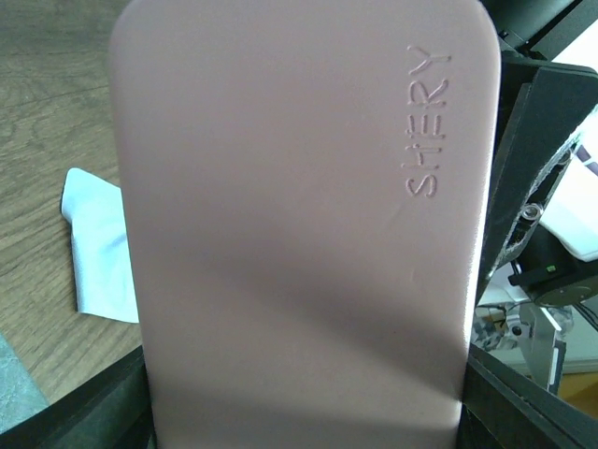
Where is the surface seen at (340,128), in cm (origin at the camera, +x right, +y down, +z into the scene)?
(0.7, -1.8, 6.5)

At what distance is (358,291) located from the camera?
0.071m

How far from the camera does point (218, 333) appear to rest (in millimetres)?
73

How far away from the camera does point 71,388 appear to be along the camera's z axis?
28.4cm

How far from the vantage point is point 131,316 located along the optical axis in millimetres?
347

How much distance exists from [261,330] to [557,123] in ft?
0.335

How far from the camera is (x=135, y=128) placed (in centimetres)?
6.6

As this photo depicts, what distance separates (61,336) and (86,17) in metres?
0.355

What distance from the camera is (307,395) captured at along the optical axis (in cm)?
7.6

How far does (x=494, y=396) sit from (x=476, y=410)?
0.038 feet

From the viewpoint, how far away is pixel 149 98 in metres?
0.065

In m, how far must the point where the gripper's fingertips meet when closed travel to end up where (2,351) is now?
0.232

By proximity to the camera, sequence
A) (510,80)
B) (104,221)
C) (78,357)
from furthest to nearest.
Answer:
(104,221) > (78,357) > (510,80)

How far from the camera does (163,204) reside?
68 millimetres

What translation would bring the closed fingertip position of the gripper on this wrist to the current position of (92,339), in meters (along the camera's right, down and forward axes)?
(-0.181, 0.061, 0.216)

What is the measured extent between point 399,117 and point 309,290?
0.118ft

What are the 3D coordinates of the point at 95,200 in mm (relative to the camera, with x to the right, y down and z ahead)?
(-202, -26, 354)

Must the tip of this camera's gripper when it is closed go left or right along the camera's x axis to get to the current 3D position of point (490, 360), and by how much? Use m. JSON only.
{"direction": "right", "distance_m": 0.039}

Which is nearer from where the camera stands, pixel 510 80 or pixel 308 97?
pixel 308 97

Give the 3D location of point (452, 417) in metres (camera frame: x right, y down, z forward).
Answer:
(0.031, 0.039, 0.075)

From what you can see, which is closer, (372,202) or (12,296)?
(372,202)

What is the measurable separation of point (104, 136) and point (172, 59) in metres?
0.381

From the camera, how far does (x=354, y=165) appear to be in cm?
6.6

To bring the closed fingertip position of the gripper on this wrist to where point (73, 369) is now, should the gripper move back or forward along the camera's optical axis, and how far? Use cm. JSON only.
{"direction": "forward", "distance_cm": 19.4}

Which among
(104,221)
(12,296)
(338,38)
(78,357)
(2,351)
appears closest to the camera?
(338,38)

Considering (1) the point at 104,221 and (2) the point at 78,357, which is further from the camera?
(1) the point at 104,221
